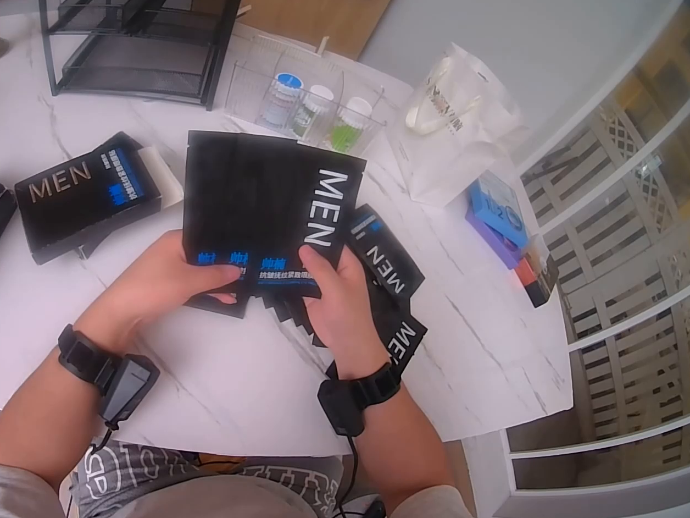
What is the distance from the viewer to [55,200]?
27.0 cm

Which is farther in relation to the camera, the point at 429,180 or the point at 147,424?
the point at 429,180

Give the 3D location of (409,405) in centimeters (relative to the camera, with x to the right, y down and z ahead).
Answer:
(8.4, 16.7, 36.7)

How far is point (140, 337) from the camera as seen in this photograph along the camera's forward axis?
0.319 metres

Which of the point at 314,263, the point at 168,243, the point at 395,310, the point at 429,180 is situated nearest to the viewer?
the point at 168,243

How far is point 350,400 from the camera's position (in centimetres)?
34.7

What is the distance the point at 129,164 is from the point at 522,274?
0.804 m

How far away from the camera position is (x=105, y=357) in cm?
24.0

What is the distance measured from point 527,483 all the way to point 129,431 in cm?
231.7

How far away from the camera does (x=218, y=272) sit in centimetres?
29.9

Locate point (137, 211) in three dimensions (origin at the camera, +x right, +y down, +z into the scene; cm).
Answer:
(-22.6, -5.6, 32.0)

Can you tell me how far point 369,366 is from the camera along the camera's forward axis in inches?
13.89

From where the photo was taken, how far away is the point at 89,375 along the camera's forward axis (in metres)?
0.223

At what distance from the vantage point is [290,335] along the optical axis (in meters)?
0.409

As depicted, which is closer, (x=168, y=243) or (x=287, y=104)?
(x=168, y=243)

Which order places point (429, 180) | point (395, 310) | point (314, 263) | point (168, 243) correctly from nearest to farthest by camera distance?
1. point (168, 243)
2. point (314, 263)
3. point (395, 310)
4. point (429, 180)

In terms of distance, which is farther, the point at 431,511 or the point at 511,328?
the point at 511,328

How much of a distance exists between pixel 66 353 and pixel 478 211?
0.730 metres

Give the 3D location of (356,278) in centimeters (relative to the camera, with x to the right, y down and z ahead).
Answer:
(1.2, 2.0, 35.4)

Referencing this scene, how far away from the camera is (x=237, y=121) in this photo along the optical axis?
0.526m

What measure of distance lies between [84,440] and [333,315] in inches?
11.33

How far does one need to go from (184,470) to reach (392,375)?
1.418 feet

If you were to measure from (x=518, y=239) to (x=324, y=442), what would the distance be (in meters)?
0.623
